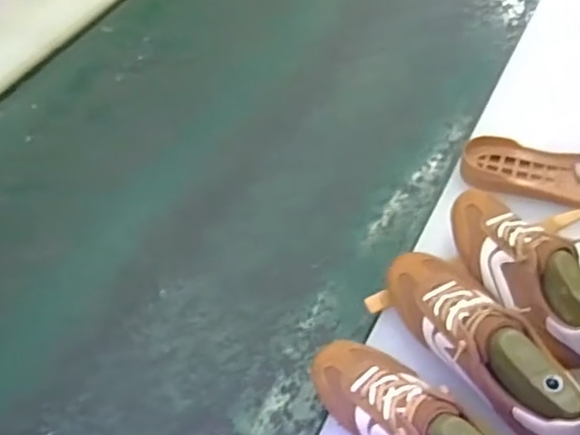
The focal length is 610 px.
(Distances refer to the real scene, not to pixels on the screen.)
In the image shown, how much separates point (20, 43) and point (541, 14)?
1.063m

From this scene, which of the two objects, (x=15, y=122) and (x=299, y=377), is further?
(x=15, y=122)

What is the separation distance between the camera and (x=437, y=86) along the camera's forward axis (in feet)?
3.593

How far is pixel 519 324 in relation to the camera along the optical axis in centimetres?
56.3

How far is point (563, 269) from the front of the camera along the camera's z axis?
58.7 centimetres

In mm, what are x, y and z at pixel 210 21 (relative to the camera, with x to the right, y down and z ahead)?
(-163, -409, 1350)

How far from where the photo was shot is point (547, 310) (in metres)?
0.597

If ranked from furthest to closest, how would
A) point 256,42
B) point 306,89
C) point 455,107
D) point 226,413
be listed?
point 256,42
point 306,89
point 455,107
point 226,413

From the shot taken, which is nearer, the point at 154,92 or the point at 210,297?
the point at 210,297

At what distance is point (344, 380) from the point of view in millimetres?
588

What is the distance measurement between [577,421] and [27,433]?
60.0 cm

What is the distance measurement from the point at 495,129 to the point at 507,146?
7.3 cm

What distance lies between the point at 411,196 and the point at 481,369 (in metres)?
0.368

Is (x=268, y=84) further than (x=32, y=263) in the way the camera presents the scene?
Yes

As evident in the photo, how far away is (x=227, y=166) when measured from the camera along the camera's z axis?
1.020m

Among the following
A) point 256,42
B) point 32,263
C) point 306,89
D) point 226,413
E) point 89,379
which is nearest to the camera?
point 226,413

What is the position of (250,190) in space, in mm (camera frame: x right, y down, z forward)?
(-59, -40, 970)

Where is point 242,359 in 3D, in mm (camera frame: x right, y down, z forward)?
(-57, 174, 750)

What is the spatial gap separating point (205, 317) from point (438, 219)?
0.325m

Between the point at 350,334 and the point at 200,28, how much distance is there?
2.744 feet

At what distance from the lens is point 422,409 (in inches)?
20.46

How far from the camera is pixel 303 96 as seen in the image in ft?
3.720

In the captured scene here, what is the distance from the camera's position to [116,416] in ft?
2.380
